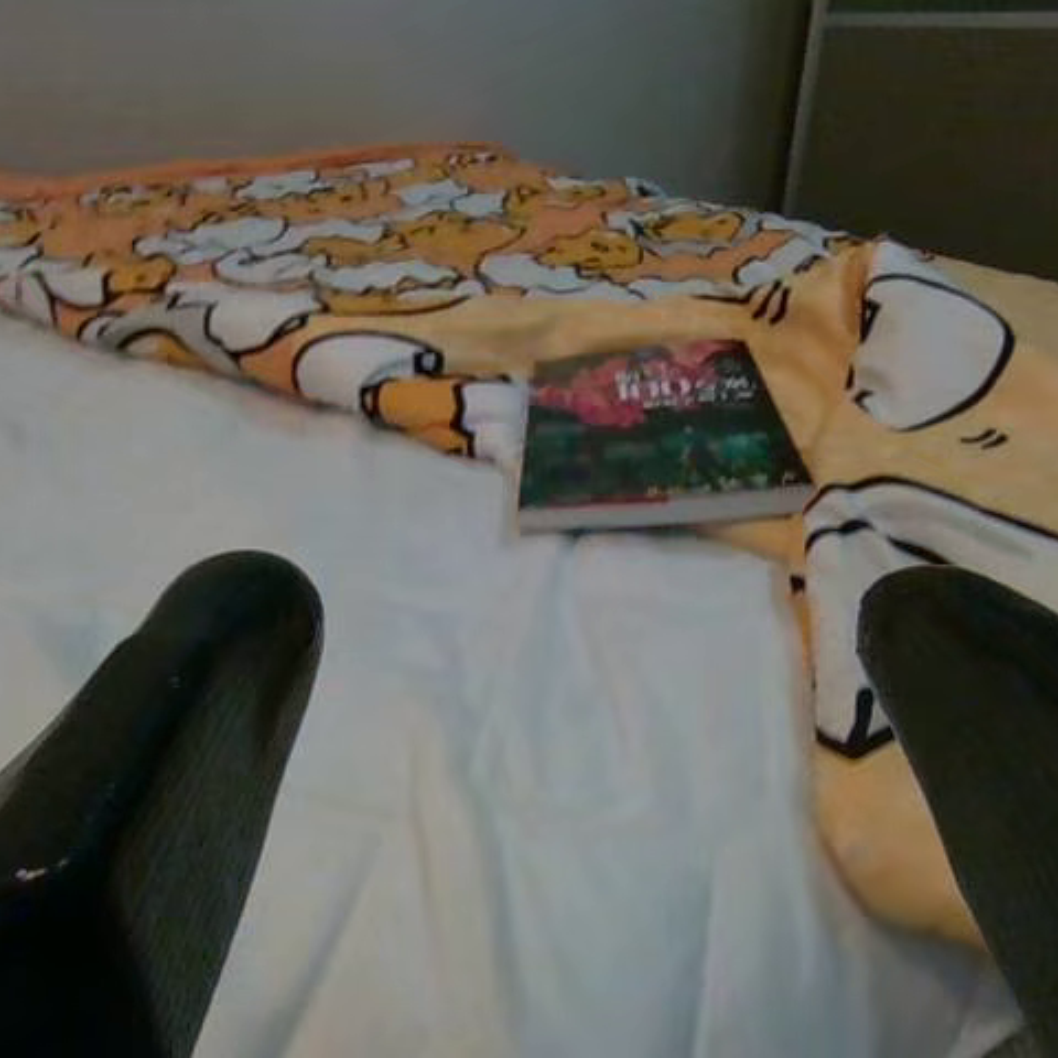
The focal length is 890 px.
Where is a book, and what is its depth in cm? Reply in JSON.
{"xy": [653, 430], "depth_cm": 48.3}
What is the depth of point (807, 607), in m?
0.370
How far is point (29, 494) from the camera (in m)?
0.480
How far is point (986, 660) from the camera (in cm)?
8.1
